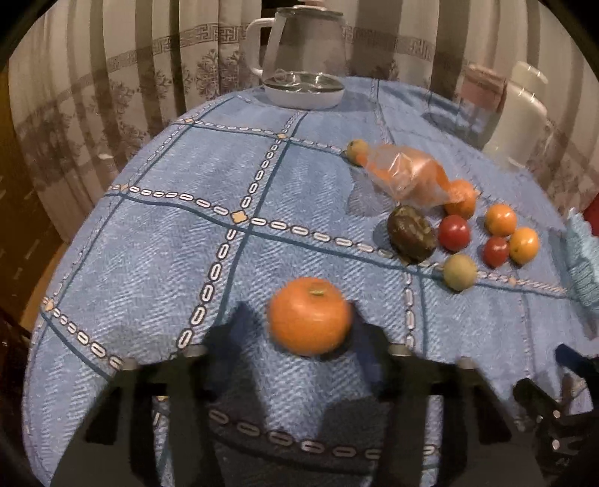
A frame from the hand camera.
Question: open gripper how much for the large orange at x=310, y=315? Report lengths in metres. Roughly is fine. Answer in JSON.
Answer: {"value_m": 0.04}

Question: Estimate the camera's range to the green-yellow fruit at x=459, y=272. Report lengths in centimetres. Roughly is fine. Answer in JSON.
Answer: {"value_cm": 13}

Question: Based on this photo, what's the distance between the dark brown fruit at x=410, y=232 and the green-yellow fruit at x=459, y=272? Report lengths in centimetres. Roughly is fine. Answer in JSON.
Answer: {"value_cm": 5}

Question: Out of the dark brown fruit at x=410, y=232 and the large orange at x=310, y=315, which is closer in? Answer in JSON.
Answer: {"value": "large orange"}

